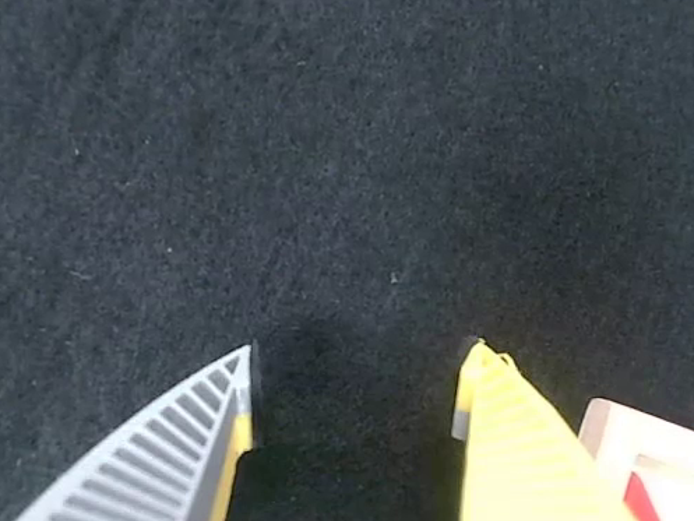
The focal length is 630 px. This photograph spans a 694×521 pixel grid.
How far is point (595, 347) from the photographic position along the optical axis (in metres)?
0.161

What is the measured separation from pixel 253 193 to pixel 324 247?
0.020 metres

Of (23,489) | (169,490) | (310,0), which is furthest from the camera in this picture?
(310,0)

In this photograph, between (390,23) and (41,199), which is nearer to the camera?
(41,199)

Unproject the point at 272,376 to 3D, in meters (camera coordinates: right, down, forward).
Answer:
(-0.016, 0.026, 0.140)

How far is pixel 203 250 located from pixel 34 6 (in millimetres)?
63

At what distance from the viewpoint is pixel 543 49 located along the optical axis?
0.161 m

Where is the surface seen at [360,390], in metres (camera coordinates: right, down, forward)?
(0.003, 0.030, 0.145)

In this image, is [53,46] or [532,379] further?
[532,379]

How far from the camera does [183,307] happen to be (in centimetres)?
13.6

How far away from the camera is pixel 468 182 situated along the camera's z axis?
0.154m

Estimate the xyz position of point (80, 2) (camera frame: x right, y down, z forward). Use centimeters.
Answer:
(-5.7, -5.6, 13.4)

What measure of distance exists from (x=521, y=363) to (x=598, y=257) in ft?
0.108

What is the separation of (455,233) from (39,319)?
0.095m

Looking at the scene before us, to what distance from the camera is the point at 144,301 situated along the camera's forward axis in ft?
0.441

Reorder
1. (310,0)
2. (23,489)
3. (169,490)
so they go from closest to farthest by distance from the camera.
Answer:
(169,490) → (23,489) → (310,0)

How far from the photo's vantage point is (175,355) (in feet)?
0.444

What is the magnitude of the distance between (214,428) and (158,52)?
8.3 centimetres

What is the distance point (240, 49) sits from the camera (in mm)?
142

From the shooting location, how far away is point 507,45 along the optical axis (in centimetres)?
15.9

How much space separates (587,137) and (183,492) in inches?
5.01

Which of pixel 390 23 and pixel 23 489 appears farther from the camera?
pixel 390 23

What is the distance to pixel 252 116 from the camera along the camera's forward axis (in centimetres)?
14.2
